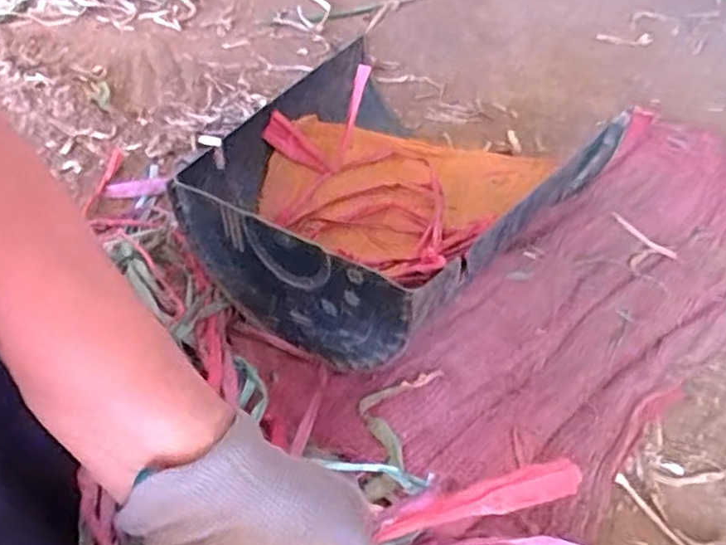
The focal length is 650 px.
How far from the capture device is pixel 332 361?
606 mm

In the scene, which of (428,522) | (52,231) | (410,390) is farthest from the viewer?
(410,390)

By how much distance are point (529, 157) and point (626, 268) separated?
0.728ft

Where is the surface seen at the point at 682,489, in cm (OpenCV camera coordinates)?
(27.2, 18.5, 59.3)

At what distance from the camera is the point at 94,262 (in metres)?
0.26

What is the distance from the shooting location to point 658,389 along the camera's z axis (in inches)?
25.75

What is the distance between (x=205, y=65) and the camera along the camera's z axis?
1054 mm

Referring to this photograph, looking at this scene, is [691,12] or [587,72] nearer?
[587,72]

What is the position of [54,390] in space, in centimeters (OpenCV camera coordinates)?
(-11.8, 4.5, 24.2)

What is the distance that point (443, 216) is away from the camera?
78.5cm

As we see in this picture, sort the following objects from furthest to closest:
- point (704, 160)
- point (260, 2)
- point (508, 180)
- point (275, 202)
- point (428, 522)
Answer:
point (260, 2), point (704, 160), point (508, 180), point (275, 202), point (428, 522)

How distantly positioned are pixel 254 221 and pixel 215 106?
0.46 m

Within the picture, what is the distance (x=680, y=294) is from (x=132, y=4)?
1.06 m

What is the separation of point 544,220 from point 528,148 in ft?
0.63

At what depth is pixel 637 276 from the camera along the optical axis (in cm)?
76.3

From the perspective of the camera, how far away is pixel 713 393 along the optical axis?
2.192ft

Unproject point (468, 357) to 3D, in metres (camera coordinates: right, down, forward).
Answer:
(0.101, 0.082, 0.651)

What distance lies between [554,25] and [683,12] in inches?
10.30

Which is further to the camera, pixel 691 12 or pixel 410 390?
pixel 691 12

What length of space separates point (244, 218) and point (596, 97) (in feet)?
2.44

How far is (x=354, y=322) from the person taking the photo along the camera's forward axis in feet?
1.81

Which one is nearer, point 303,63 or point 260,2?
point 303,63

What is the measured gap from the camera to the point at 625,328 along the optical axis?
709 mm
